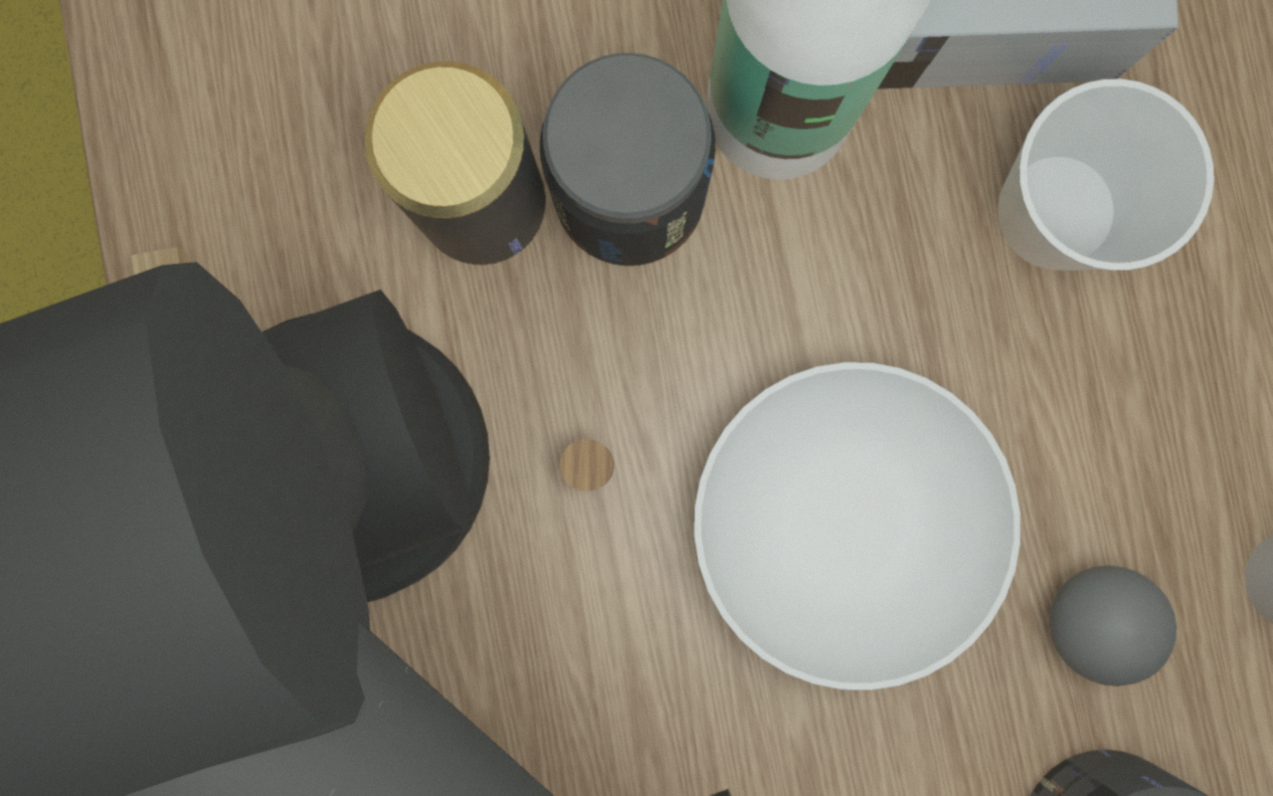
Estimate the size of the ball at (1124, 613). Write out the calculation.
Real size ≈ 5.5 cm
Opposite edges: (1070, 668), (1154, 584)
Apparent size = √((1154 - 1070)² + (668 - 584)²) = 119 px
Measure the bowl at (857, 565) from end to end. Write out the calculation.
Real size ≈ 15.2 cm
Opposite edges: (857, 363), (857, 689)
Apparent size = 689 - 363 = 326 px
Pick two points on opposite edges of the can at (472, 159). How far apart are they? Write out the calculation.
Real size ≈ 6.3 cm
Opposite edges: (384, 190), (527, 140)
Apparent size = √((527 - 384)² + (190 - 140)²) = 151 px
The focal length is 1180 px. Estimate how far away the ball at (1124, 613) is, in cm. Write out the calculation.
Distance = focal length × real size / apparent size = 1180 × 5.5 / 119 = 54.5 cm
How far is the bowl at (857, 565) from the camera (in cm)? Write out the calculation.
Distance = focal length × real size / apparent size = 1180 × 15.2 / 326 = 55.0 cm
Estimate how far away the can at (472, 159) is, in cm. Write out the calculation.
Distance = focal length × real size / apparent size = 1180 × 6.3 / 151 = 49.2 cm
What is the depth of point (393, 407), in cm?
44.9
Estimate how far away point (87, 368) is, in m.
0.22
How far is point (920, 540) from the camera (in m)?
0.59
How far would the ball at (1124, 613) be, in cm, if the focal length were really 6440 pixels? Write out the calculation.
Distance = focal length × real size / apparent size = 6440 × 5.5 / 119 = 297.6 cm
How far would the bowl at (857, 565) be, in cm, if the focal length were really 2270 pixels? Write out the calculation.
Distance = focal length × real size / apparent size = 2270 × 15.2 / 326 = 105.8 cm
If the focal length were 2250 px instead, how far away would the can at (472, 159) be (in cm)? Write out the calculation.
Distance = focal length × real size / apparent size = 2250 × 6.3 / 151 = 93.9 cm
